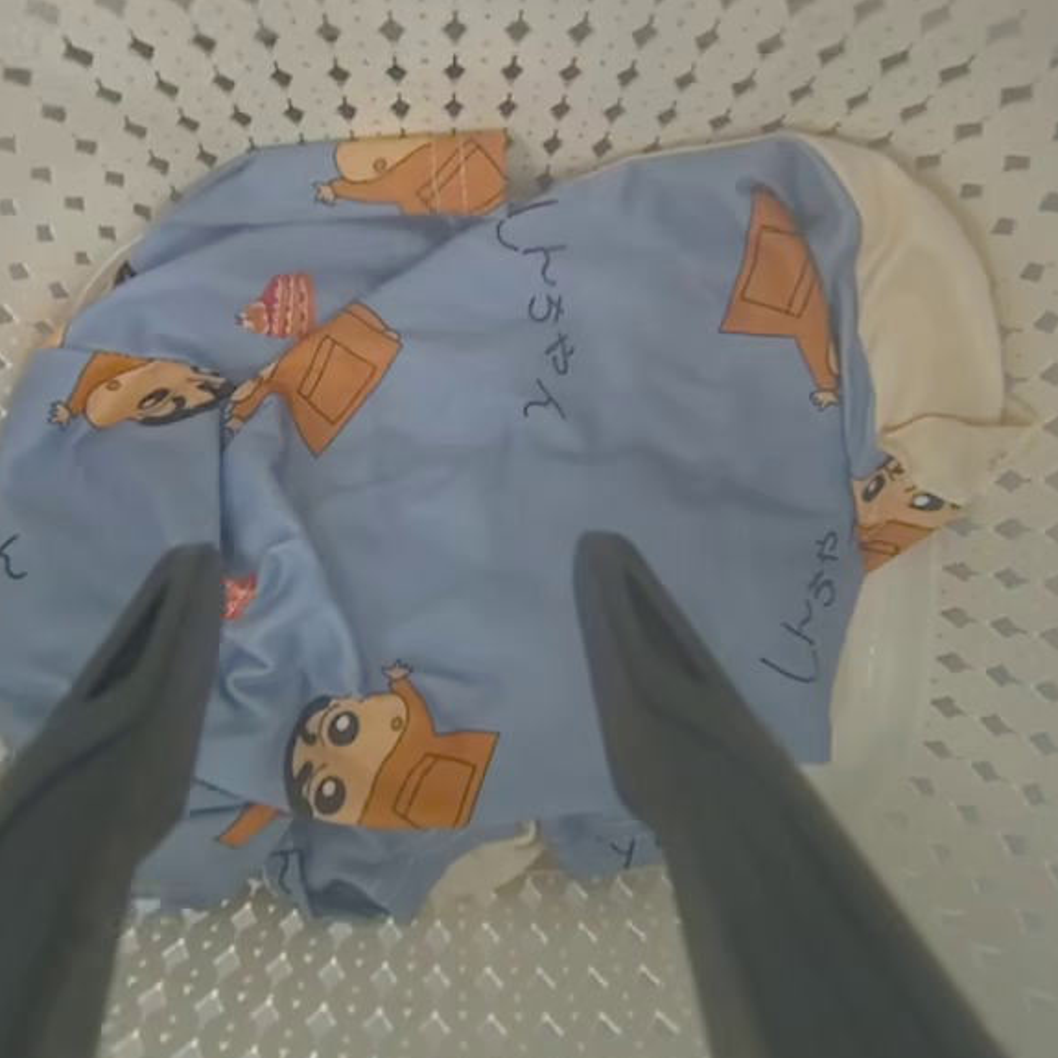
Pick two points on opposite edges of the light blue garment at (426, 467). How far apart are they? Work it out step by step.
Real span ≈ 16.7 cm
Endpoints: (422, 214), (433, 876)
Span in the image = √((433 - 422)² + (876 - 214)²) = 662 px
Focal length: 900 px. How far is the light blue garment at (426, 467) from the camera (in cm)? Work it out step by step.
Depth = focal length × real span / span in the image = 900 × 16.7 / 662 = 22.7 cm
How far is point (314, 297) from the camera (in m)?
0.24
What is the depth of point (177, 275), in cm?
23.4
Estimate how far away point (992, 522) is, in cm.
22.1
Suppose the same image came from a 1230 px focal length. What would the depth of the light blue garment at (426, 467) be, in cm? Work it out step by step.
Depth = focal length × real span / span in the image = 1230 × 16.7 / 662 = 31.0 cm
